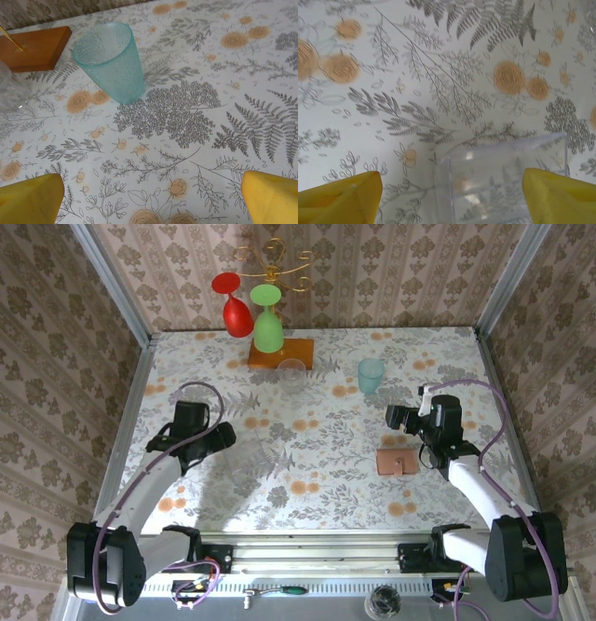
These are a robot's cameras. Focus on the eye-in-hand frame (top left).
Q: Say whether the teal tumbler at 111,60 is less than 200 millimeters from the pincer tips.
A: yes
